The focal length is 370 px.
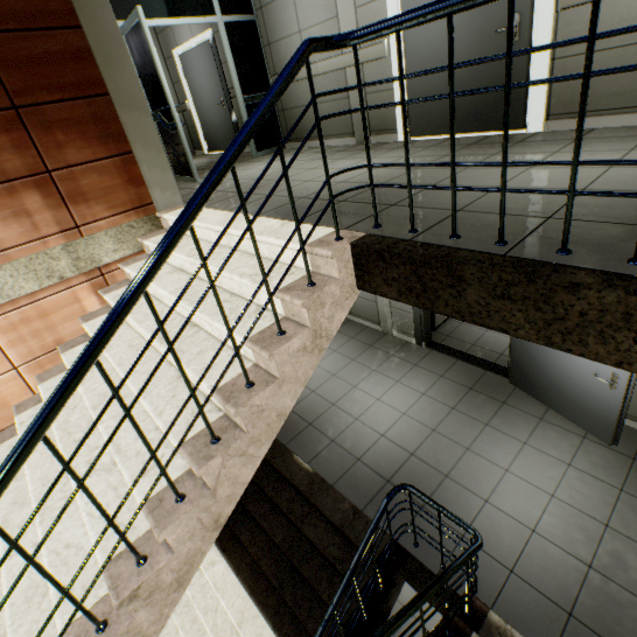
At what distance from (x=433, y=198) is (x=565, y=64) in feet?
7.86

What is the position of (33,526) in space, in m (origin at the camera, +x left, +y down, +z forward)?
(1.92, 1.40, 2.63)

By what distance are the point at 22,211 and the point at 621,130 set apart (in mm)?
5274

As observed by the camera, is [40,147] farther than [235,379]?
Yes

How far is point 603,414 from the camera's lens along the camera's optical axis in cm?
434

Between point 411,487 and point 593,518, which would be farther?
point 593,518

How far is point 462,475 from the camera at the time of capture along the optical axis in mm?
4553

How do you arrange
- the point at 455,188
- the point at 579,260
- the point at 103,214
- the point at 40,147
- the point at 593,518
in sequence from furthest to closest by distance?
1. the point at 593,518
2. the point at 103,214
3. the point at 40,147
4. the point at 455,188
5. the point at 579,260

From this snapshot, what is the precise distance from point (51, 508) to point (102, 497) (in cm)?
53

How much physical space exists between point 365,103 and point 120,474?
5.24 m

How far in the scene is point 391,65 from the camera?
4642 mm

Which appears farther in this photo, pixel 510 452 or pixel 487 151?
pixel 510 452

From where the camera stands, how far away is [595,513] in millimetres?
3899

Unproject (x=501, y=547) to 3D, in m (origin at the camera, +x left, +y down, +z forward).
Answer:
(-1.85, 2.31, 3.83)

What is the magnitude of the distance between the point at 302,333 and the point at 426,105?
399cm

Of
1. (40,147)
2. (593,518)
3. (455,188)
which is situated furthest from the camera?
(593,518)

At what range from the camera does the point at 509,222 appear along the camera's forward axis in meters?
1.91

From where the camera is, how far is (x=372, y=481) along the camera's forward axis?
4.74 meters

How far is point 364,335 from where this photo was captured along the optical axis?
7.42 meters

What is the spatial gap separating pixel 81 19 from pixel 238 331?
312cm

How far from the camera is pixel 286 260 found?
8.07 feet

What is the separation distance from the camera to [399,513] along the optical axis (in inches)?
170

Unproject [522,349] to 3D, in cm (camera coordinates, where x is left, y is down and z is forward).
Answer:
(-280, 41, 508)
